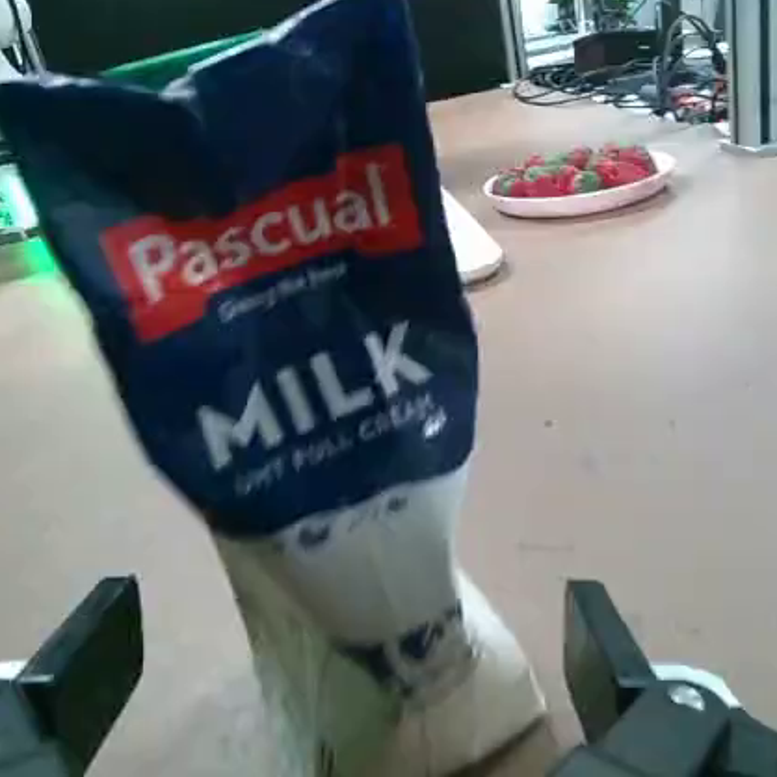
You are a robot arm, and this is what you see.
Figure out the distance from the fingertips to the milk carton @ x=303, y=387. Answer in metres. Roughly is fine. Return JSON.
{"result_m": 0.05}
